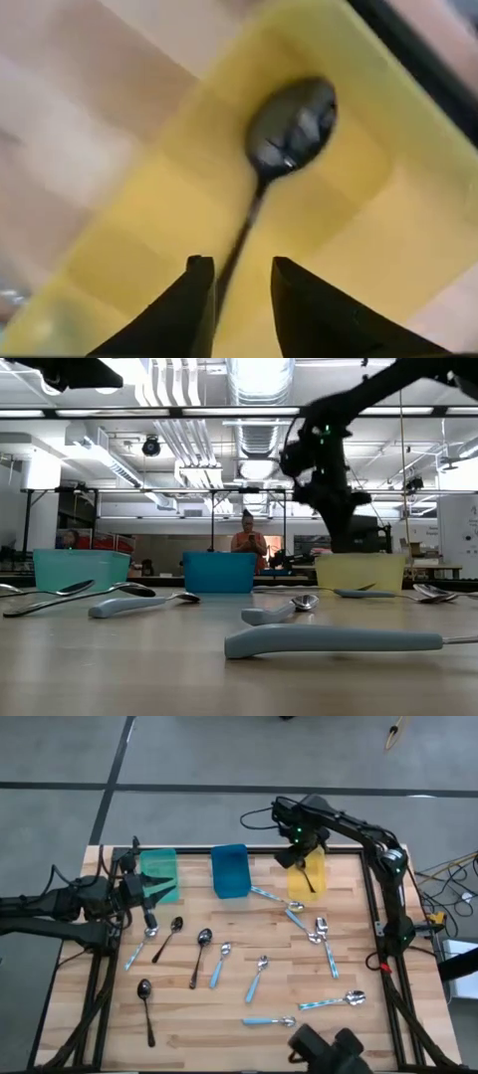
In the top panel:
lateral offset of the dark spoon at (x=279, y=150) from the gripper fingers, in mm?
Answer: Right: 20mm
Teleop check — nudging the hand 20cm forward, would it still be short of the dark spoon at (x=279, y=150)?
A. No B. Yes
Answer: A
